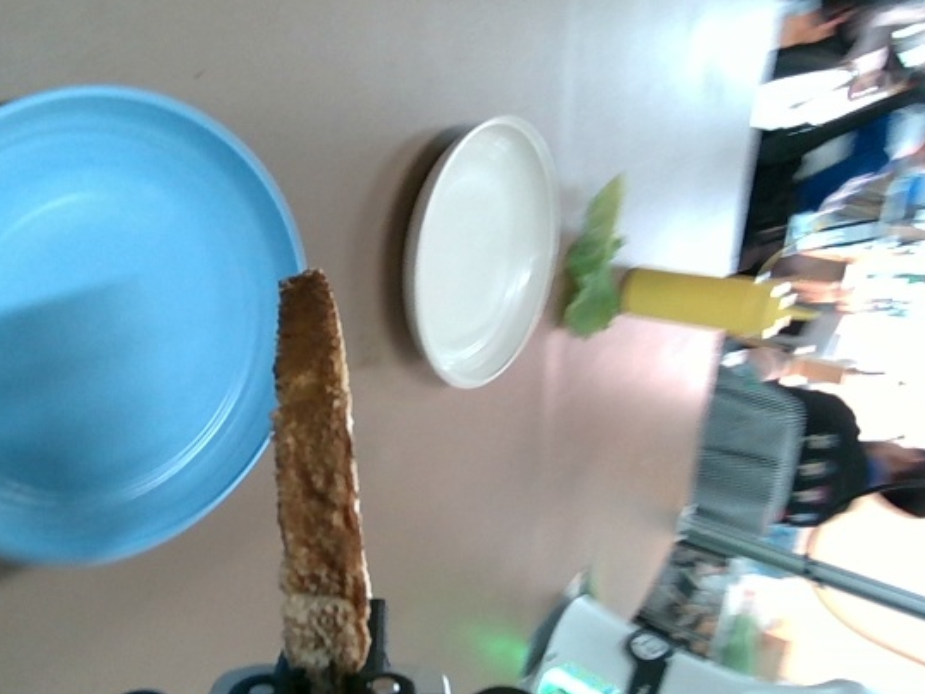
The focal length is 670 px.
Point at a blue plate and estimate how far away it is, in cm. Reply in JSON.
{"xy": [62, 303], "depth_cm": 28.0}
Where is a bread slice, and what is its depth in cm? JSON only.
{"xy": [322, 578], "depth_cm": 11.3}
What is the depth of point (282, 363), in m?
0.125
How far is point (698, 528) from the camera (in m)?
1.544
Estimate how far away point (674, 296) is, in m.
0.780
